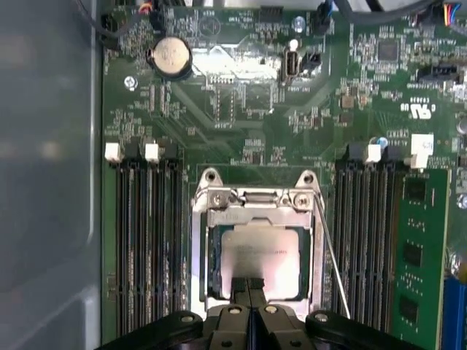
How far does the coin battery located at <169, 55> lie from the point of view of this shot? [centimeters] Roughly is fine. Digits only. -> 16
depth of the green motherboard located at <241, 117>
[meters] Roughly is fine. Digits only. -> 0.17
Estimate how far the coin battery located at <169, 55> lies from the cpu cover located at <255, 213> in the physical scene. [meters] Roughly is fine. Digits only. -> 0.10
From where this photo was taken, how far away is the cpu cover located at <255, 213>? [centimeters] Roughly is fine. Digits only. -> 16
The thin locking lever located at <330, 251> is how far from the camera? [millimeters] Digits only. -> 166
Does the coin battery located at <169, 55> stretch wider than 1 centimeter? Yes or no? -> yes
